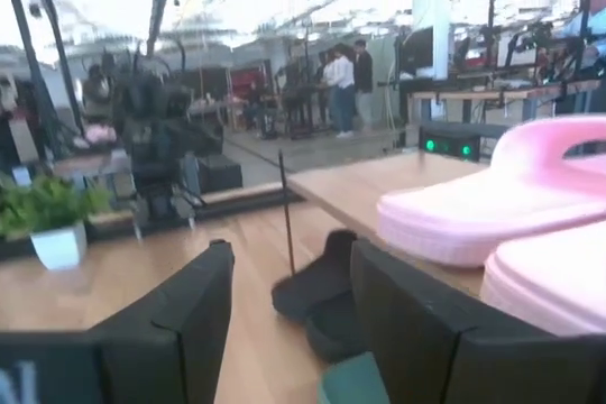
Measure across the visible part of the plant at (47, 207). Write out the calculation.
True span ~ 9.3 cm
Endpoints: (41, 175), (52, 229)
Span in the image = sqrt((52 - 41)**2 + (229 - 175)**2) = 55 px
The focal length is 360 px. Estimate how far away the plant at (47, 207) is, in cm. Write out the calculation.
Distance = focal length * true span / span in the image = 360 * 9.3 / 55 = 60.9 cm
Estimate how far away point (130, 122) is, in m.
0.60
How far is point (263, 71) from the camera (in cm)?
388.3
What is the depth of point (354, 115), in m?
4.07
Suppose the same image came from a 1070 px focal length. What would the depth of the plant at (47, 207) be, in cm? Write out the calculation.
Distance = focal length * true span / span in the image = 1070 * 9.3 / 55 = 180.9 cm
